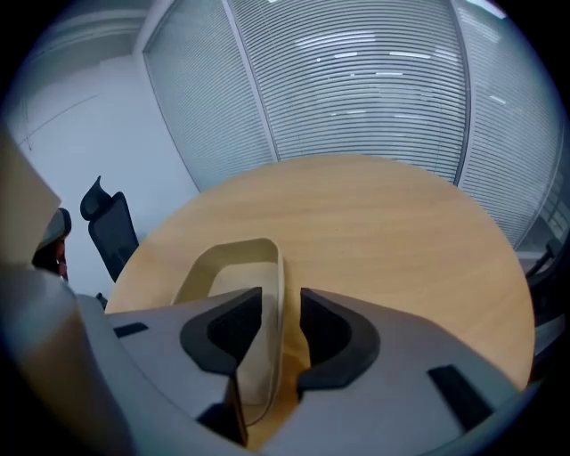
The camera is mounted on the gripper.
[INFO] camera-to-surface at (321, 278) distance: 14.6 cm
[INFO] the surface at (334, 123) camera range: 55.4 cm
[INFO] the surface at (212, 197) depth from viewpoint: 50.5 cm
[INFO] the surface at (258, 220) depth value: 27.5 cm
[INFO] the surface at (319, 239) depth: 19.4 cm
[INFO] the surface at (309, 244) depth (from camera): 19.1 cm
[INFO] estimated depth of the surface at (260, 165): 88.1 cm
